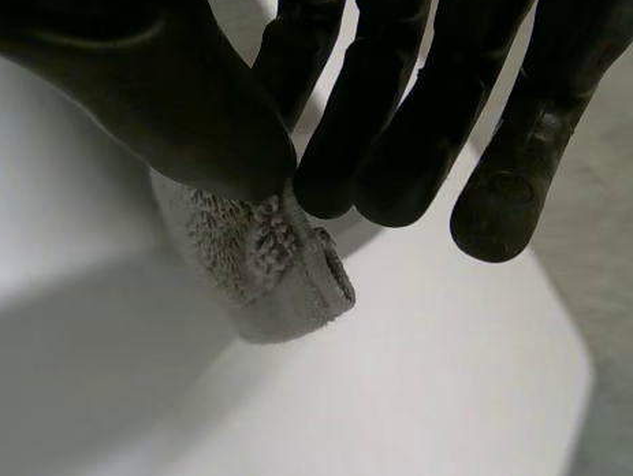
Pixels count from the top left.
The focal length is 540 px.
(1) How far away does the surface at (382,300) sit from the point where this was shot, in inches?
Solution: around 16.2 inches
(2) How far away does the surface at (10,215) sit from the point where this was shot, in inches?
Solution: around 9.3 inches
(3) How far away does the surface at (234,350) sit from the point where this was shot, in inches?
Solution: around 11.5 inches
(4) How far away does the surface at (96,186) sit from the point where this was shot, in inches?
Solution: around 10.5 inches
